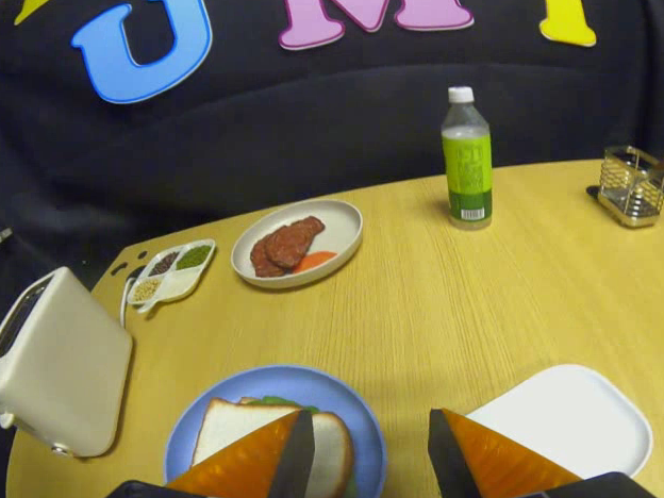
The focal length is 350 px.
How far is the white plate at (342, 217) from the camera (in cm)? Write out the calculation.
Actual size ~ 20.2 cm
Opposite edges: (233, 266), (361, 223)
Size in the image = sqrt((361 - 233)**2 + (266 - 223)**2) = 135 px
Depth = focal length * actual size / size in the image = 350 * 20.2 / 135 = 52.4 cm
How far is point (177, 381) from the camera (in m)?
0.344
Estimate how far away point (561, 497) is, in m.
0.066
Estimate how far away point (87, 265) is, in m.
0.761
